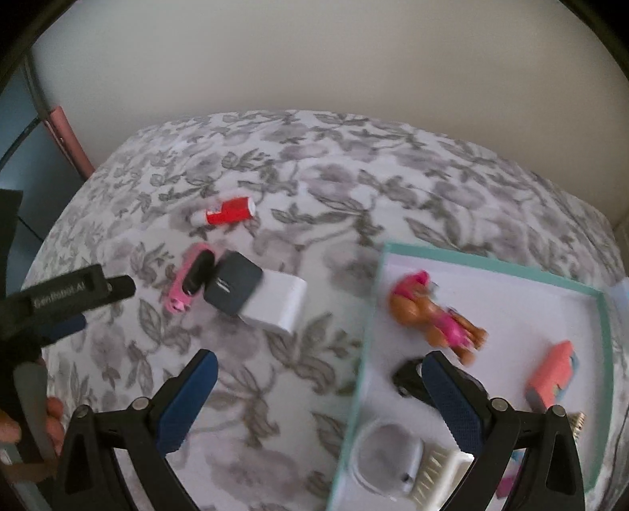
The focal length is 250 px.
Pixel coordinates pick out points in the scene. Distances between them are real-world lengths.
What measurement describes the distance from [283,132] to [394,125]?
0.586 feet

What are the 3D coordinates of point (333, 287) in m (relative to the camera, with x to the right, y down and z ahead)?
(0.015, 0.027, 0.203)

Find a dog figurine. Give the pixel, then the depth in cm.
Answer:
(430, 314), 14.4 cm

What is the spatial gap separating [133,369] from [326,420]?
0.190 metres

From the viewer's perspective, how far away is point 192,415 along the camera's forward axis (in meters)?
0.071

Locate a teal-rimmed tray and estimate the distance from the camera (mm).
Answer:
[466,264], 179 mm

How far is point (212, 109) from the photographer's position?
18.92 inches

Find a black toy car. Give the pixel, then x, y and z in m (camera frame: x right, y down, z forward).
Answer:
[408, 378], at (0.058, 0.075, 0.131)

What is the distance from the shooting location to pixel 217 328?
0.631ft

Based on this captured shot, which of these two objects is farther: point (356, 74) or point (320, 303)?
point (356, 74)

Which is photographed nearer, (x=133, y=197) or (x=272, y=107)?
(x=133, y=197)

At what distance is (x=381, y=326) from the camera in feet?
0.581

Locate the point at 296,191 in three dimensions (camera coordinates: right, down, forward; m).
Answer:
(-0.020, -0.071, 0.267)

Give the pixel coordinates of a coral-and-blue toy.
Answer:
[552, 376]

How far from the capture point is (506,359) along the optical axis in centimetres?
14.4

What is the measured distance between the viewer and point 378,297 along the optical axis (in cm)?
18.9

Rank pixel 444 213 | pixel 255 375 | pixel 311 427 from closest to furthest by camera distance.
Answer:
pixel 311 427
pixel 255 375
pixel 444 213

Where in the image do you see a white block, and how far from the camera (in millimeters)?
(277,302), 173 millimeters

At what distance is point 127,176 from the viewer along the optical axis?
1.264 ft

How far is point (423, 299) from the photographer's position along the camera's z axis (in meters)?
0.148

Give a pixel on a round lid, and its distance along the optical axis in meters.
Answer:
[394,458], 0.120 meters

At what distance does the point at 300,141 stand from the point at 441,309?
0.296m

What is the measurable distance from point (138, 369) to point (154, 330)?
0.045m
